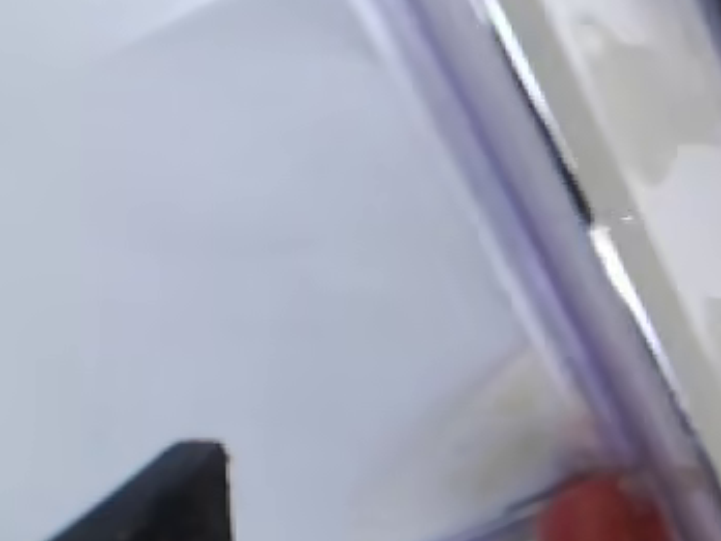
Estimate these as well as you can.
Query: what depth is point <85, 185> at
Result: ~21.8 centimetres
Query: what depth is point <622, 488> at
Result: ~19.9 centimetres
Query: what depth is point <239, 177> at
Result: ~21.3 centimetres
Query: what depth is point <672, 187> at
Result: ~19.9 centimetres
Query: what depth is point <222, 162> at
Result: ~21.2 centimetres
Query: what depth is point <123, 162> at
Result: ~21.5 centimetres
